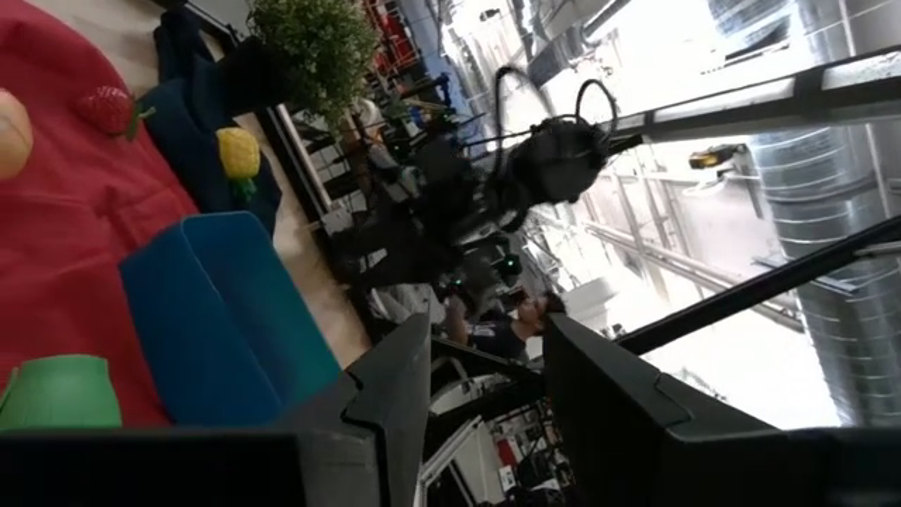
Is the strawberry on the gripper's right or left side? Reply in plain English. With the gripper as reference, the strawberry sits to the left.
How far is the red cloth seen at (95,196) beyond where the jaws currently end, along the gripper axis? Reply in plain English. The remaining forward travel before the fingers are even with the red cloth is 19 cm.
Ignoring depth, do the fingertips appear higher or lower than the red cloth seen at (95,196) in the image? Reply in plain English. The fingertips are lower in the image.
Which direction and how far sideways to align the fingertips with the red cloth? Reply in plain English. The off-center distance of the red cloth from the gripper centerline is 24 cm to the left.
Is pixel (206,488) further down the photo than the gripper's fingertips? Yes.
